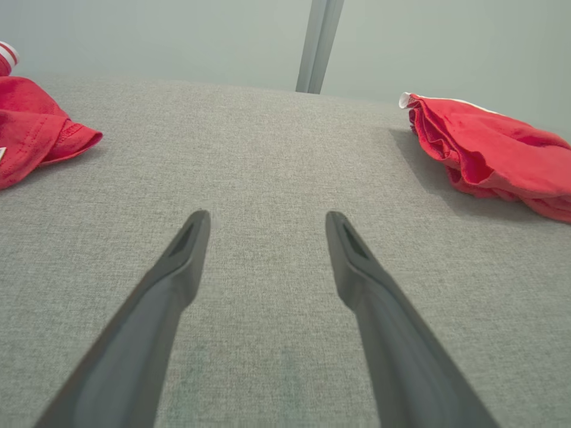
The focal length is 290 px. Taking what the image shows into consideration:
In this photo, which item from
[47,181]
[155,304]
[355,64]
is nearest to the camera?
[155,304]

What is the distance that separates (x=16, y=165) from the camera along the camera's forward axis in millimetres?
174

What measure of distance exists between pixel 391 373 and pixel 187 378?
0.107 m

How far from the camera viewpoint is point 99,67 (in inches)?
22.65

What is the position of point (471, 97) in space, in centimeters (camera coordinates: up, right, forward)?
(32.0, 50.7, 81.8)

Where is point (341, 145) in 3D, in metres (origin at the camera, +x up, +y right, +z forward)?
(0.069, 0.056, 0.297)

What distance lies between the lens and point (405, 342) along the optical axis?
68mm

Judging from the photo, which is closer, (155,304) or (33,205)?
(155,304)

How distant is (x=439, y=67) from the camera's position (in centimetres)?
74.2

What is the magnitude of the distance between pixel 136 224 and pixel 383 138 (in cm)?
26.2

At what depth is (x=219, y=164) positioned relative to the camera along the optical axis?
0.239 metres

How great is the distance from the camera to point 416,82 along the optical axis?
2.492 ft

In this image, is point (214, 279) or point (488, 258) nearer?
point (214, 279)

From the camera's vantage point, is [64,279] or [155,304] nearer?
[155,304]

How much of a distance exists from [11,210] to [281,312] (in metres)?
0.184

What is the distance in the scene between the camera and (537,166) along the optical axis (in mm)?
245

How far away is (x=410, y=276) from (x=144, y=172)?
0.668 feet

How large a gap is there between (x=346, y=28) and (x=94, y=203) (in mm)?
660

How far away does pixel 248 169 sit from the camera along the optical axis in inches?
9.49

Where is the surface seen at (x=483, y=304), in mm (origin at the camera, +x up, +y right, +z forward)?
(-58, 126, 194)

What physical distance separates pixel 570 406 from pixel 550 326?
0.155 feet

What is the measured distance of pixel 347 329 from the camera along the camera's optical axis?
0.166m

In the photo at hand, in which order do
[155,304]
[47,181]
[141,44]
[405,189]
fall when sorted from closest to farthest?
[155,304], [47,181], [405,189], [141,44]
